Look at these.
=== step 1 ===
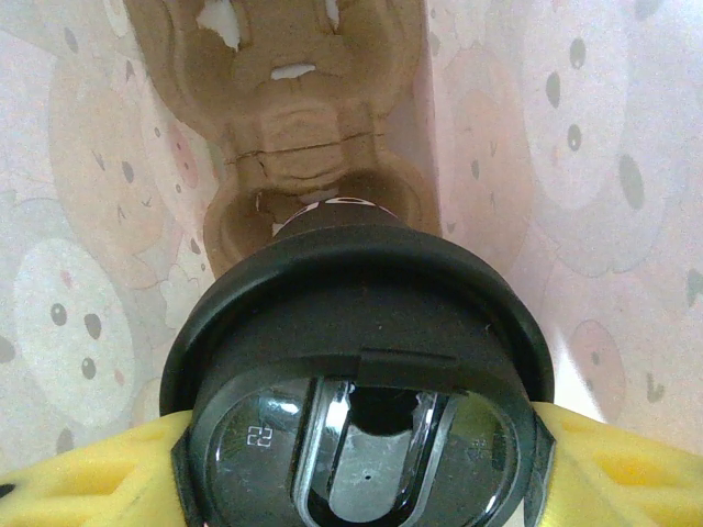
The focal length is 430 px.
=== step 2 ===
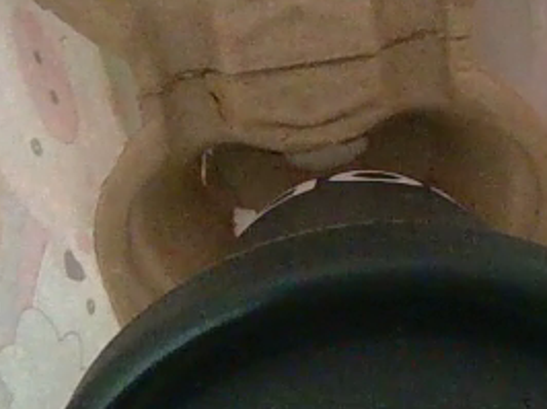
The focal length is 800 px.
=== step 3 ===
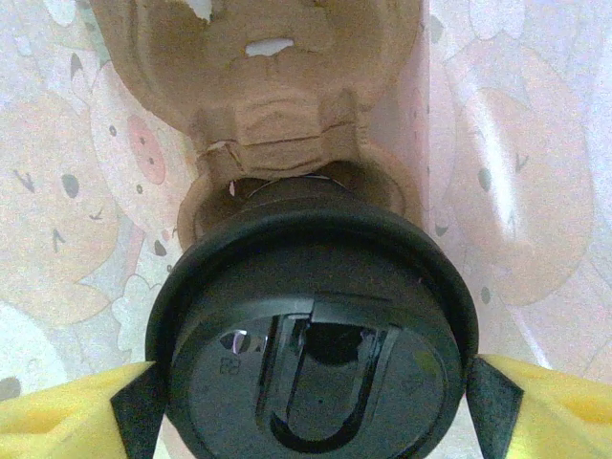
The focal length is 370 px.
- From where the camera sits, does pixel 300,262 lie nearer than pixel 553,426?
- No
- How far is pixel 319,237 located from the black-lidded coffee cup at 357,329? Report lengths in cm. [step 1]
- 2.2 cm
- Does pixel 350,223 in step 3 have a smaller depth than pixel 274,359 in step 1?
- No
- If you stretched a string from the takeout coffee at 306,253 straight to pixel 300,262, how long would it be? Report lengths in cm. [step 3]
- 0.3 cm
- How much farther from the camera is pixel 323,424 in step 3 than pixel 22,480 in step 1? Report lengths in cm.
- 2.2 cm
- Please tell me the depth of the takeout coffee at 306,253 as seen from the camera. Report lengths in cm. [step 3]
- 8.6 cm
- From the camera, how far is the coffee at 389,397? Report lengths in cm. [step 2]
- 7.3 cm
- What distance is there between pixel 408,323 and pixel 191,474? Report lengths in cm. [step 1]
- 5.2 cm
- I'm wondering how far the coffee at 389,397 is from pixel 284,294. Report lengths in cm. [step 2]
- 1.6 cm
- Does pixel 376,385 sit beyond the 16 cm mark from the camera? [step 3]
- No
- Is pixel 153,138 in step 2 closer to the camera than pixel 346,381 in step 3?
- No
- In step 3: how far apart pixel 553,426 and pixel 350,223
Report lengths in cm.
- 5.4 cm
